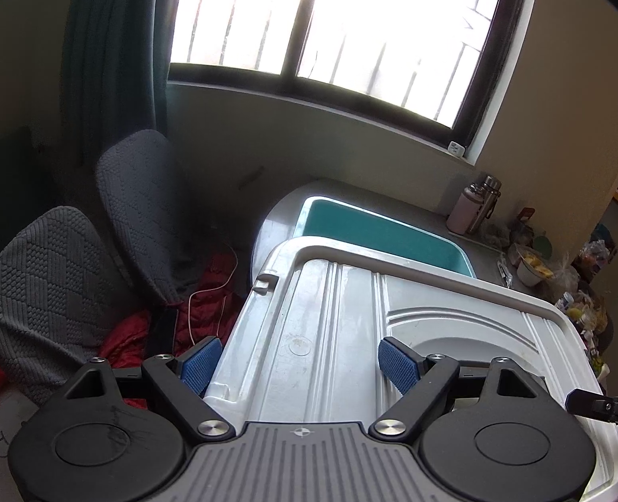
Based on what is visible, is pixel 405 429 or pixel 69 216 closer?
pixel 405 429

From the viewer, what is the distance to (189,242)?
1002 millimetres

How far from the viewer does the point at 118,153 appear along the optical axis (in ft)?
2.09

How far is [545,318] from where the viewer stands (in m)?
0.22

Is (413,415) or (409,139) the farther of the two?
(409,139)

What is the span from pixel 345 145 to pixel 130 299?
83.7 centimetres

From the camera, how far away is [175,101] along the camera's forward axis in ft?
3.06

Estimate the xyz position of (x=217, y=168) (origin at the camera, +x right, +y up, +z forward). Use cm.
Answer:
(-34.8, 32.0, 108.8)

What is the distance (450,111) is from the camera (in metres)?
1.03

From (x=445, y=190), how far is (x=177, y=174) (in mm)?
963

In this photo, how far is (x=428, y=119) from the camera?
1.04 metres

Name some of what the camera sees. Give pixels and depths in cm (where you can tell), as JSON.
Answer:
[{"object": "white bowl", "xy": [531, 271], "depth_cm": 84.2}, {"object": "teal storage bin", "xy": [381, 237], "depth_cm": 55.4}, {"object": "pink bottle", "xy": [463, 213], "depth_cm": 97.9}, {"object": "white storage-bin lid", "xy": [335, 337], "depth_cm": 15.8}, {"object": "grey rounded table", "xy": [277, 217], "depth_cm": 80.3}, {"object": "dark-framed window", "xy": [347, 53]}]

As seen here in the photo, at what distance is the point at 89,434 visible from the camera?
46 mm

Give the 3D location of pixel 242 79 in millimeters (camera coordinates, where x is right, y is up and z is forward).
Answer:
(-245, 649, 980)

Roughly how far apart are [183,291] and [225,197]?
43.6cm

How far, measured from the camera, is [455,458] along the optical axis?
45 mm

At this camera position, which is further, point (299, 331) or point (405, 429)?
point (299, 331)
